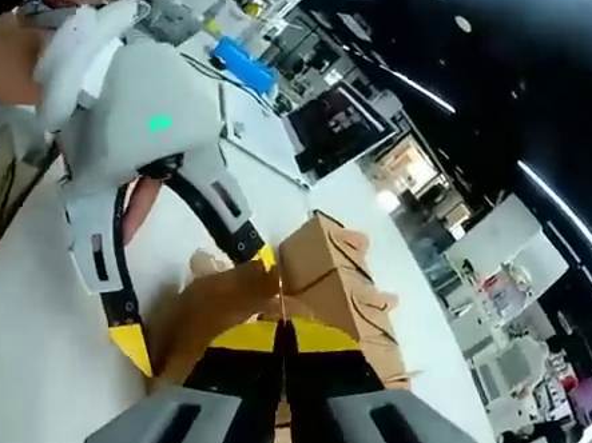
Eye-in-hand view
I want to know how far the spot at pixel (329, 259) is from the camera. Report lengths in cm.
34.2 cm
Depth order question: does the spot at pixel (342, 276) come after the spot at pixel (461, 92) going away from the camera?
no
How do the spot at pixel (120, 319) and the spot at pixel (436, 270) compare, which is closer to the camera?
the spot at pixel (120, 319)
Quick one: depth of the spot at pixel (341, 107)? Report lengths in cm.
73.9 cm
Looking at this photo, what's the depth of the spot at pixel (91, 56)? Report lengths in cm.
6.4 cm
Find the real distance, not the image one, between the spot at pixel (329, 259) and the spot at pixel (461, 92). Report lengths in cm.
441.4 cm
